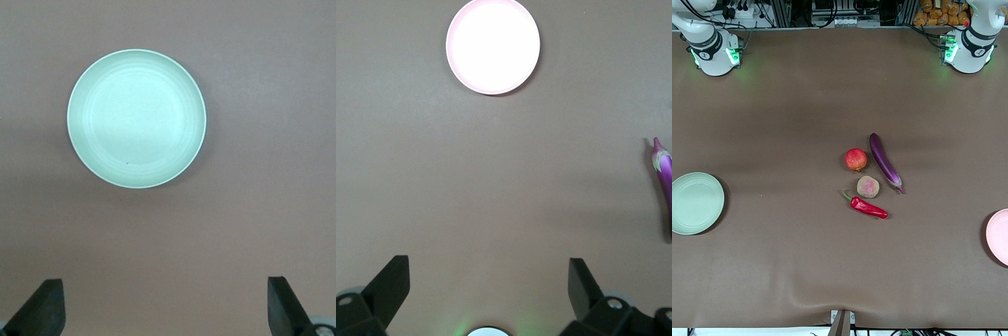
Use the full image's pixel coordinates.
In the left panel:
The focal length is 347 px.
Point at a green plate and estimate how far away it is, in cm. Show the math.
Position in the image: (137, 118)
Edges: (86, 69), (186, 168)
Apparent size = sqrt((186 - 86)**2 + (168 - 69)**2) = 141 px
Actual size ~ 22.6 cm
Depth = focal length * actual size / apparent size = 347 * 22.6 / 141 = 55.6 cm
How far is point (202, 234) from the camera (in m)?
0.617
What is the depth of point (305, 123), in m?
0.594
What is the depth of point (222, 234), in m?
0.618
